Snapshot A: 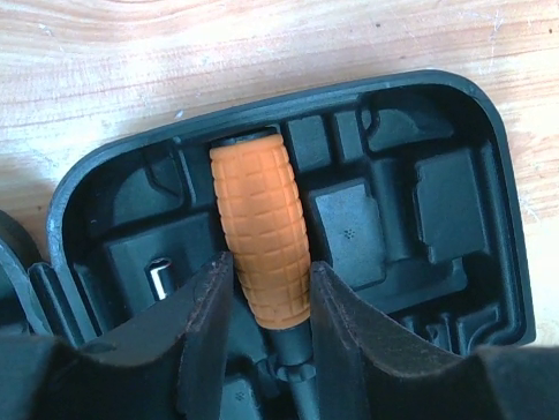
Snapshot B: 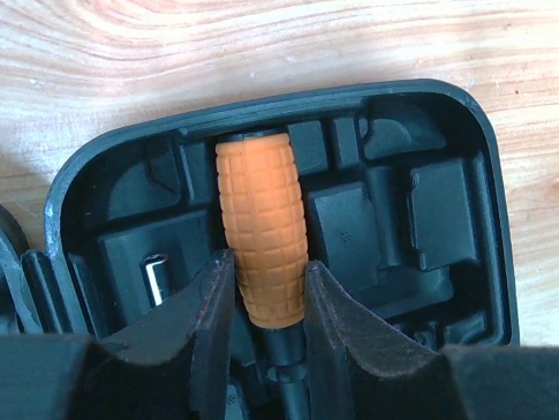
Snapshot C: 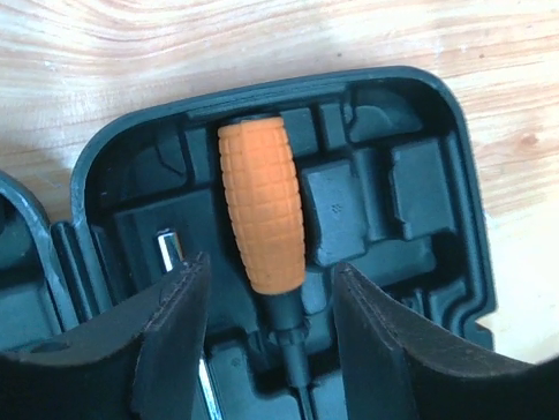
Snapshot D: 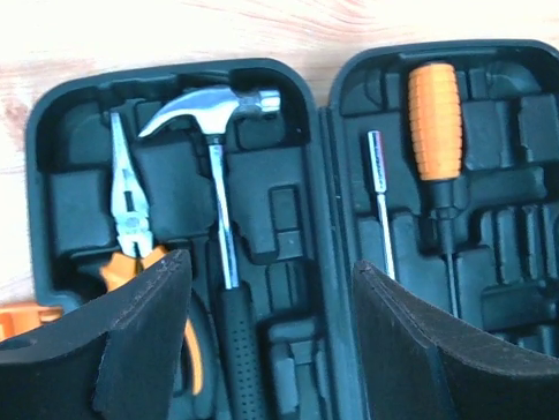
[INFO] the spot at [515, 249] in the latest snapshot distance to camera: 26 cm
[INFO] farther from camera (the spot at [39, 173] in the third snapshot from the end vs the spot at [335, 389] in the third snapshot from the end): the spot at [39, 173] in the third snapshot from the end
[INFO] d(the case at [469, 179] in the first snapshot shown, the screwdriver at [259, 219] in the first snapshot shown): 7 cm
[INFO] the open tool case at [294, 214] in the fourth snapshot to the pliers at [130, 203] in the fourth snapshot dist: 8 cm
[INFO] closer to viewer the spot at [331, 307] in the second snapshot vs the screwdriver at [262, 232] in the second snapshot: the spot at [331, 307] in the second snapshot
